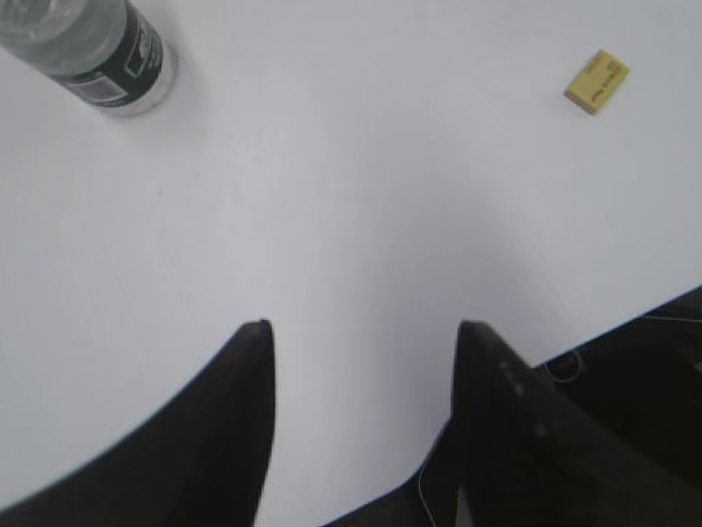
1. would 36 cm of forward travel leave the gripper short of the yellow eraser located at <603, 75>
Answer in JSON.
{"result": false}
